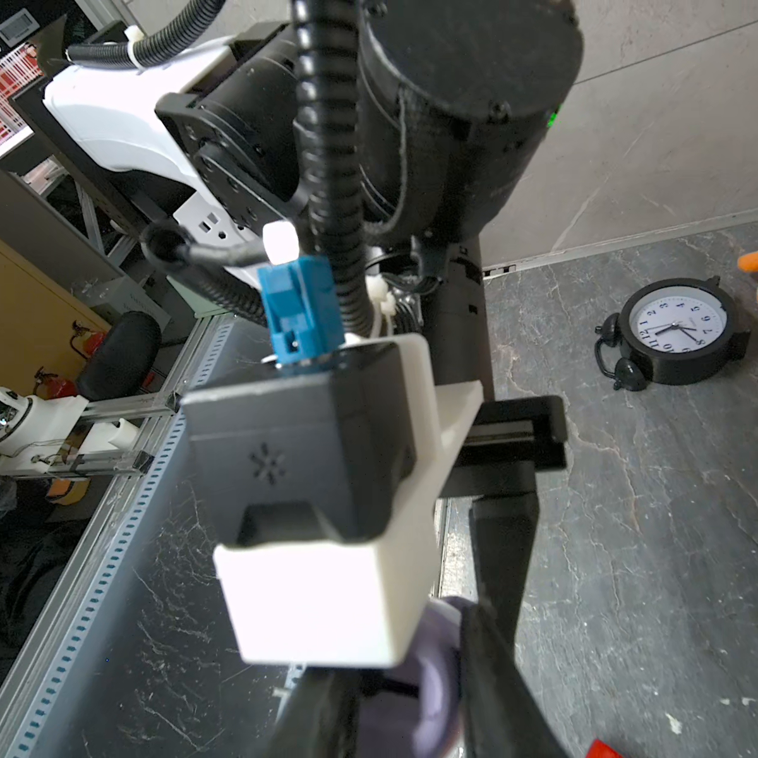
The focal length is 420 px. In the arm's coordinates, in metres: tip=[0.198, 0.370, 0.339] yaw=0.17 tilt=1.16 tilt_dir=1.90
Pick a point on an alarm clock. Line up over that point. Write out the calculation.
Alarm clock: pixel (674, 333)
Spot straight below the gripper: (419, 621)
Offset right in the image ≈ 0.175 m
Offset up in the image ≈ 0.287 m
Image right, in the arm's axes = (cos(yaw), sin(yaw)) = (cos(0.17), sin(0.17)) = (0.986, 0.169)
Image up, in the arm's axes = (-sin(yaw), cos(yaw)) = (-0.169, 0.986)
Move = offset right × image right + offset up × image up = 0.175 × (0.986, 0.169) + 0.287 × (-0.169, 0.986) = (0.124, 0.313) m
Goal = tip + move = (0.198, 0.370) + (0.124, 0.313) = (0.322, 0.683) m
Length of the move = √(0.124² + 0.313²) = 0.337 m
Lined up before moving (within 0.02 m)? 0.337 ≥ 0.02, so no
